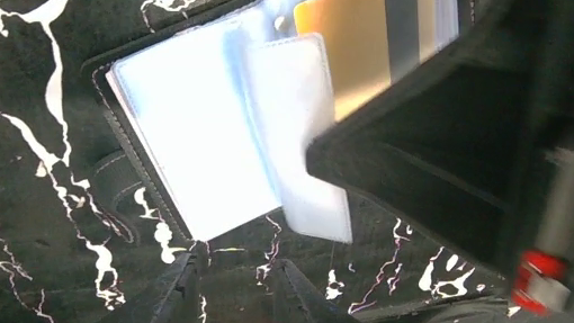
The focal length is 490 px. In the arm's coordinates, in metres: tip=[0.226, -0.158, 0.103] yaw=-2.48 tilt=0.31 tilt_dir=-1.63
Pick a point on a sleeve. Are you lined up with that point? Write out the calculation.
Sleeve: at (189, 136)
Going straight down, the gripper lands at: (199, 144)
Error right in the picture ≈ -0.003 m
Error up in the picture ≈ 0.004 m
Picture right, in the arm's axes = (cos(yaw), sin(yaw)) = (cos(-2.48), sin(-2.48)) = (-0.789, -0.614)
Picture up, in the arm's axes = (-sin(yaw), cos(yaw)) = (0.614, -0.789)
Move = error right × picture right + error up × picture up = -0.003 × (-0.789, -0.614) + 0.004 × (0.614, -0.789) = (0.005, -0.001) m
New position = tip + move = (0.226, -0.158) + (0.005, -0.001) = (0.231, -0.159) m
Length of the move = √(0.005² + (-0.001)²) = 0.005 m
Lined up (within 0.02 m)? 0.005 < 0.02, so yes
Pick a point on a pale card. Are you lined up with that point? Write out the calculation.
Pale card: at (302, 136)
Going straight down, the gripper lands at: (199, 144)
Error right in the picture ≈ 0.036 m
Error up in the picture ≈ 0.015 m
Picture right, in the arm's axes = (cos(yaw), sin(yaw)) = (cos(-2.48), sin(-2.48)) = (-0.789, -0.614)
Picture up, in the arm's axes = (-sin(yaw), cos(yaw)) = (0.614, -0.789)
Move = error right × picture right + error up × picture up = 0.036 × (-0.789, -0.614) + 0.015 × (0.614, -0.789) = (-0.019, -0.034) m
New position = tip + move = (0.226, -0.158) + (-0.019, -0.034) = (0.207, -0.192) m
Length of the move = √((-0.019)² + (-0.034)²) = 0.039 m
Lined up (within 0.02 m)? 0.039 ≥ 0.02, so no
